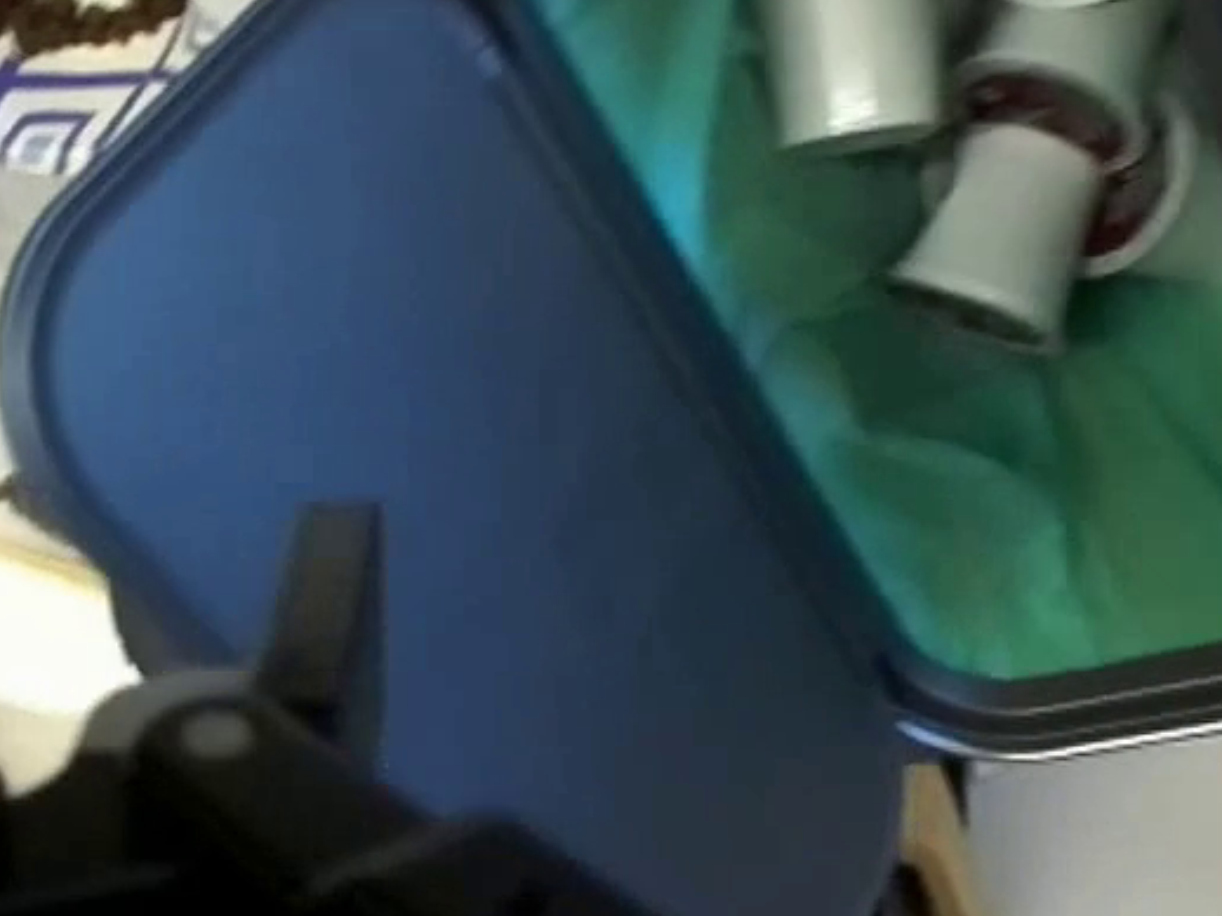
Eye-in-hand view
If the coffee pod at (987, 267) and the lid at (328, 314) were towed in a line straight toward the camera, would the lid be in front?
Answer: yes
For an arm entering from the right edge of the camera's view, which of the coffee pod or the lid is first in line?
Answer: the coffee pod
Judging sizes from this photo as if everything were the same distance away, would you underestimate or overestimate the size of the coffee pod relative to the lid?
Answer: underestimate
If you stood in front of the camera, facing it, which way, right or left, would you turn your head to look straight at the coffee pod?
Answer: left
